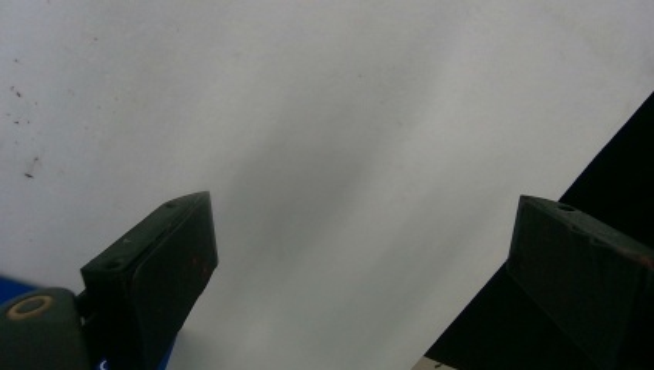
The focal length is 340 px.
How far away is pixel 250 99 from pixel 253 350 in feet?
0.478

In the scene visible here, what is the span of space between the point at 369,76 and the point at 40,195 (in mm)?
150

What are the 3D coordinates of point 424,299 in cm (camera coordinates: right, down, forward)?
(6.4, 7.5, 22.0)

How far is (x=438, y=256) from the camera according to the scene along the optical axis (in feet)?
0.684

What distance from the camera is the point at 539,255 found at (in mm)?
84

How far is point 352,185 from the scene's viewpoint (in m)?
0.172

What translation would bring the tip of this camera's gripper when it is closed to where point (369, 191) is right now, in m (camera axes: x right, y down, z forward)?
(0.012, -0.004, 0.062)

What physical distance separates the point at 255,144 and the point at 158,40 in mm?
55

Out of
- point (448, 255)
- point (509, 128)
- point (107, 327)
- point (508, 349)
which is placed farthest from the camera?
point (508, 349)

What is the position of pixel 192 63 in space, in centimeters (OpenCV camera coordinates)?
(-5.4, -4.9, 13.4)

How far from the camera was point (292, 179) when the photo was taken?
16.2 cm

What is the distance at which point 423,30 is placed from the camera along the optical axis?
148mm

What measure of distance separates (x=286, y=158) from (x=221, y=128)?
3.2 centimetres

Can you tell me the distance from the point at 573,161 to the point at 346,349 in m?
0.187

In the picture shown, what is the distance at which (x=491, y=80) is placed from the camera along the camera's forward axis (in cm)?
16.9

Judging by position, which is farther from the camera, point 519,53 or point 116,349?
point 519,53

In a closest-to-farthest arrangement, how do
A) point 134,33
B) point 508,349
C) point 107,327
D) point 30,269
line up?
point 107,327 < point 134,33 < point 30,269 < point 508,349

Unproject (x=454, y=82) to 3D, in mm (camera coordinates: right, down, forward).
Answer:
(62, -51, 164)

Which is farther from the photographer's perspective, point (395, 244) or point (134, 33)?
point (395, 244)

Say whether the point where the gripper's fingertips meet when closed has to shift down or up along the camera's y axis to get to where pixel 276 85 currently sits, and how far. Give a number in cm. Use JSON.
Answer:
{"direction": "up", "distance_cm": 5.1}

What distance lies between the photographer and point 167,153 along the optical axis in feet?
0.475

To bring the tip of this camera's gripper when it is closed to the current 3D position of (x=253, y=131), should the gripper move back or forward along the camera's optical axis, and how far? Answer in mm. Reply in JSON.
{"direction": "forward", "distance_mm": 36}

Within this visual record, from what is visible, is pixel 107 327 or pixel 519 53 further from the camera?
pixel 519 53

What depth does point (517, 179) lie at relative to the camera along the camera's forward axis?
0.201 metres

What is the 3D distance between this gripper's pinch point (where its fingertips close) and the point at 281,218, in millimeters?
65

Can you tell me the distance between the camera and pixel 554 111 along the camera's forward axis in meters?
0.189

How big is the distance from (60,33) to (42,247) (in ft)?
0.301
